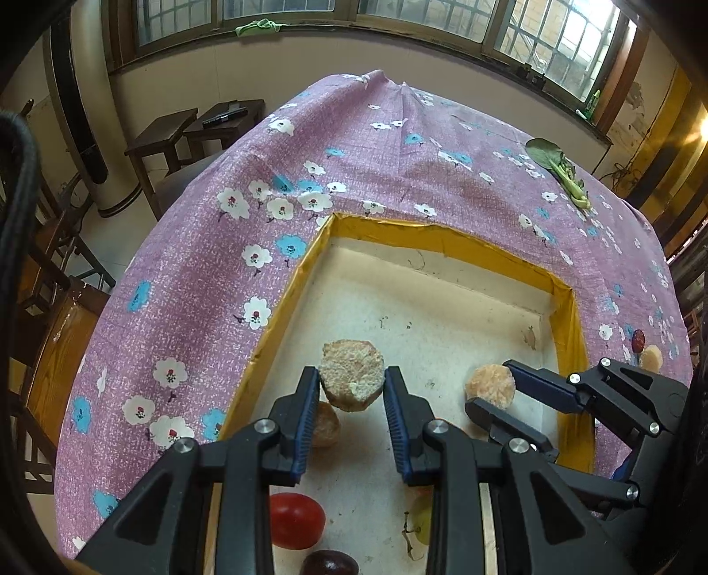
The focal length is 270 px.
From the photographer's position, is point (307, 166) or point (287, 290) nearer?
point (287, 290)

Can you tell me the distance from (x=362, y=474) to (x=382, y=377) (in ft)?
0.19

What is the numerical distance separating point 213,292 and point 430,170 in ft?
0.77

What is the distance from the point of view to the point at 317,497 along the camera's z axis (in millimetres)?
113

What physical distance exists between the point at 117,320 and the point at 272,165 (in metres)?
0.16

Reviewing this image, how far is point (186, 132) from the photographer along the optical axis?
0.78m

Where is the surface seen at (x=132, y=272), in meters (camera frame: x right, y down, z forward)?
(-0.165, -0.025, 0.156)

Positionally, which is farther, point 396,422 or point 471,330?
point 471,330

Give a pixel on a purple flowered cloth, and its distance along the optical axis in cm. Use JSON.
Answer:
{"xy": [186, 274], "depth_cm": 13.6}

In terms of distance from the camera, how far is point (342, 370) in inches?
4.55

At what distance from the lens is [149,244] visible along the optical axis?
0.17 m

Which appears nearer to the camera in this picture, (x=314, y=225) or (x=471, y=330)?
(x=471, y=330)

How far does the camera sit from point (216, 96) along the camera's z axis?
0.93m

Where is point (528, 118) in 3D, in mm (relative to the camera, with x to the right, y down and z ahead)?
(805, -840, 808)

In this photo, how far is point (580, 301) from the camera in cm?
20.1

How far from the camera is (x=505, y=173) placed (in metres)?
0.30

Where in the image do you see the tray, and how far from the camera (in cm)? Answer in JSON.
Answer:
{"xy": [443, 241], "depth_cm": 16.1}

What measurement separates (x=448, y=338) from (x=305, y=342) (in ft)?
0.29

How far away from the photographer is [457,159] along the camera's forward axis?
290 mm
